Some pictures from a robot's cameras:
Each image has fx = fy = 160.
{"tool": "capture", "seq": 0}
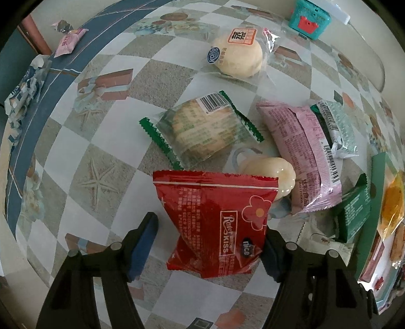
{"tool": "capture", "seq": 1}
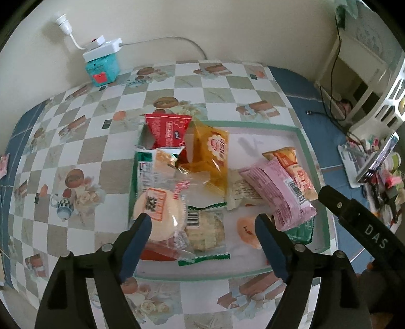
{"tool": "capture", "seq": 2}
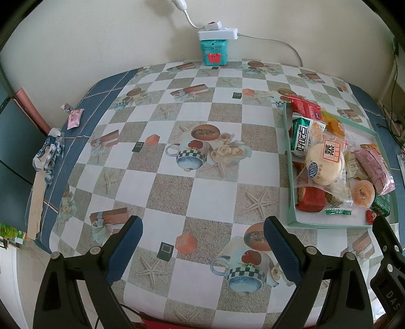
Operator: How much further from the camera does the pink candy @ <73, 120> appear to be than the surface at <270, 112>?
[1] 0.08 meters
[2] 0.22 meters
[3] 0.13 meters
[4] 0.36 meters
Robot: 1
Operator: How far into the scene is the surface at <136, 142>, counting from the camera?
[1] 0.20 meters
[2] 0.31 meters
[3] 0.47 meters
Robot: 2
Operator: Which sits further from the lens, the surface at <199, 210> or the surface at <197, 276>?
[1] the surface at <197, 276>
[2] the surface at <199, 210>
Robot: 2
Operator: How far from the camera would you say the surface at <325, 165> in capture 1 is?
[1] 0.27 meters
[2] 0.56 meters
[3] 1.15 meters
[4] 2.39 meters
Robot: 1
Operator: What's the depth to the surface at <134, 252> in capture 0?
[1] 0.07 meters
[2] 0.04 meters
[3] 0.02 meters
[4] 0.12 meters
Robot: 1
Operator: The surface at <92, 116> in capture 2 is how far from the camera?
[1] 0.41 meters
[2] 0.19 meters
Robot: 1
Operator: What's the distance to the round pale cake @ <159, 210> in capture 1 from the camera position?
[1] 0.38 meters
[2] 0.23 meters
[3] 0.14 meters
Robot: 3
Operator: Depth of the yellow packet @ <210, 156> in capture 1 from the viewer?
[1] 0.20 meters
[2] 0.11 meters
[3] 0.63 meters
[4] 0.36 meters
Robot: 1
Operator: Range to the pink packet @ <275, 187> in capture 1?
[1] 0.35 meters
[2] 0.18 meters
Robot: 2
